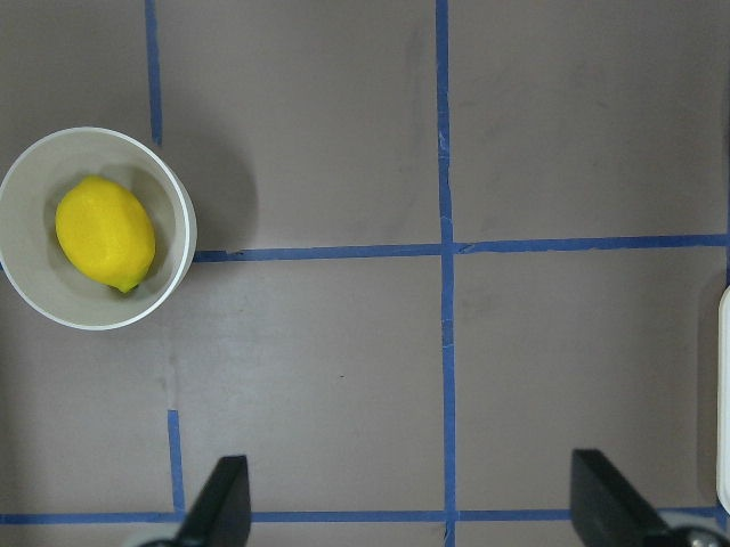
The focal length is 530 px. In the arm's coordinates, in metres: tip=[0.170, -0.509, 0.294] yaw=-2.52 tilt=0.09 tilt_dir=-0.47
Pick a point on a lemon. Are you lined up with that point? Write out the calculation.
Lemon: pixel (106, 234)
Where the gripper would land: (397, 330)
Gap right in the picture ≈ -0.220 m
Gap up in the picture ≈ 0.086 m
Picture right, in the arm's axes = (cos(yaw), sin(yaw)) = (cos(-2.52), sin(-2.52)) = (-0.813, -0.582)
Picture up, in the arm's axes = (-sin(yaw), cos(yaw)) = (0.582, -0.813)
Move = gap right × picture right + gap up × picture up = -0.220 × (-0.813, -0.582) + 0.086 × (0.582, -0.813) = (0.229, 0.058) m
Target = tip + move = (0.170, -0.509) + (0.229, 0.058) = (0.399, -0.451) m
Distance to move = √(0.229² + 0.058²) = 0.236 m
Lined up (within 0.02 m)? 0.236 ≥ 0.02, so no
